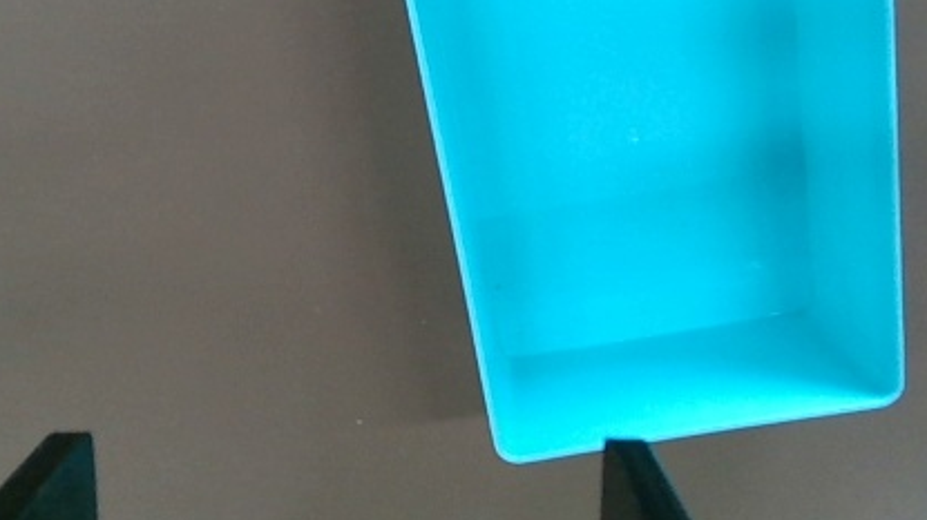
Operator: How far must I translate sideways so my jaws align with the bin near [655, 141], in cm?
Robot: 17.0 centimetres right
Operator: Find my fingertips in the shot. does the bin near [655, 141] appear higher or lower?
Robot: higher
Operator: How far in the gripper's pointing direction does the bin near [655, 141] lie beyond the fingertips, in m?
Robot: about 0.397 metres
